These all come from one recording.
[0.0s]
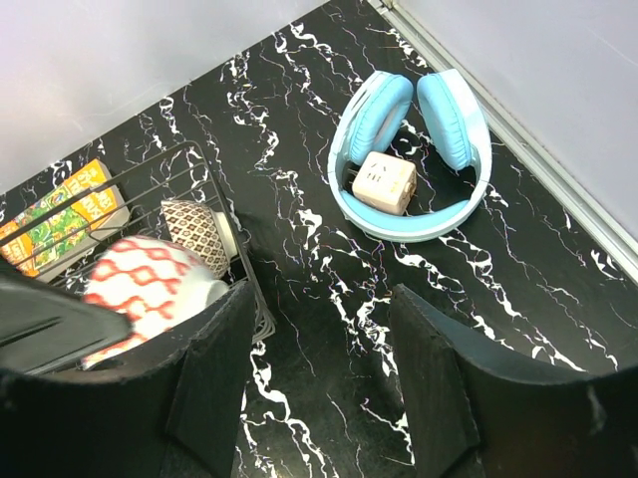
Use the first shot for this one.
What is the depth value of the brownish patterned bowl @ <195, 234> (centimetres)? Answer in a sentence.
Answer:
The depth is 40.6 centimeters.
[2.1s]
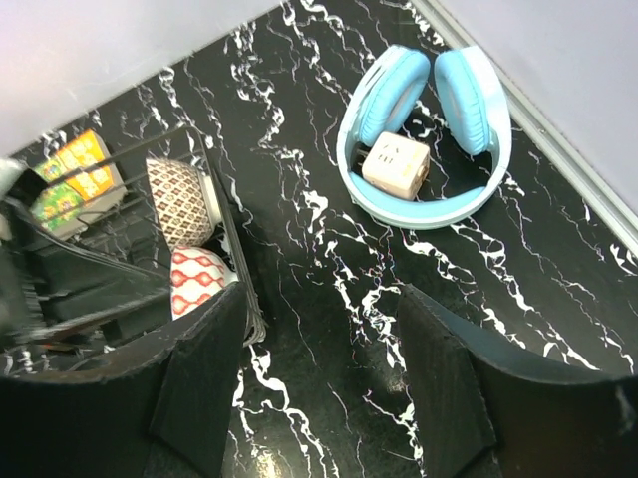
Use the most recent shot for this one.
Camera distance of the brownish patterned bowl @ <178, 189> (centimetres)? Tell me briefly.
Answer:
Roughly 38.8 centimeters.
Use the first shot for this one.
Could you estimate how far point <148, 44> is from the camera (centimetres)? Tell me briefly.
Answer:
58.8 centimeters from the camera.
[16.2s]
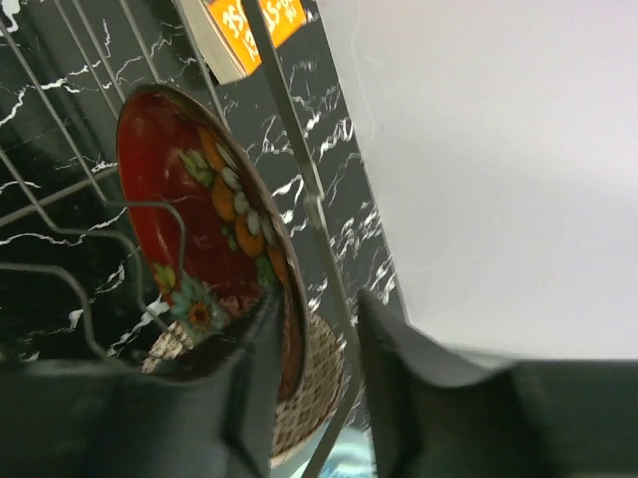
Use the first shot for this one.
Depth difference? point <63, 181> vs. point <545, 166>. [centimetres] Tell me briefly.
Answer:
17.8 centimeters.
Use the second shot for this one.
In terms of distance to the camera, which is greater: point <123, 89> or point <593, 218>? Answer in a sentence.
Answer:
I think point <123, 89>.
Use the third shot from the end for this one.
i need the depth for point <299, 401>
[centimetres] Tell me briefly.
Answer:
About 43.2 centimeters from the camera.
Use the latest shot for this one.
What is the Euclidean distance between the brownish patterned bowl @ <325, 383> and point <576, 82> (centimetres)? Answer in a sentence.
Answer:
The distance is about 37.1 centimeters.
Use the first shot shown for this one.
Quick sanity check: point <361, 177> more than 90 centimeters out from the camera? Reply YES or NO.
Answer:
NO
